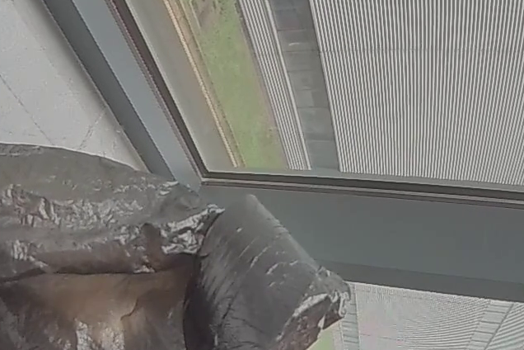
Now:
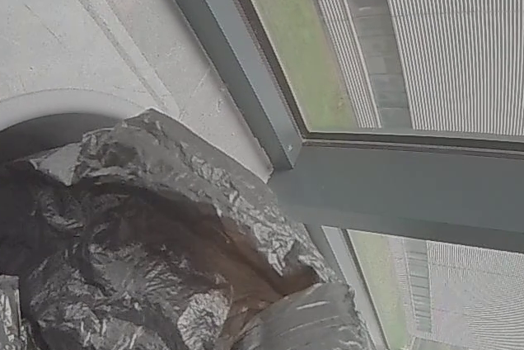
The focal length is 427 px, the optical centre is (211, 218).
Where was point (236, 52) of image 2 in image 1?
[130, 96]
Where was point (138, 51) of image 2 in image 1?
[30, 96]
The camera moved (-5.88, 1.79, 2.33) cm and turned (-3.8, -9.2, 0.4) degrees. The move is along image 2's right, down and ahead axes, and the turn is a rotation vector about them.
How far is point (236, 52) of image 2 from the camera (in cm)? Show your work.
In image 1: (130, 96)
Lens distortion: too large to triangulate
Depth ~ 60.6 cm
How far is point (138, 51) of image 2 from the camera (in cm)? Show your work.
In image 1: (30, 96)
Lens distortion: too large to triangulate
Depth ~ 51.3 cm
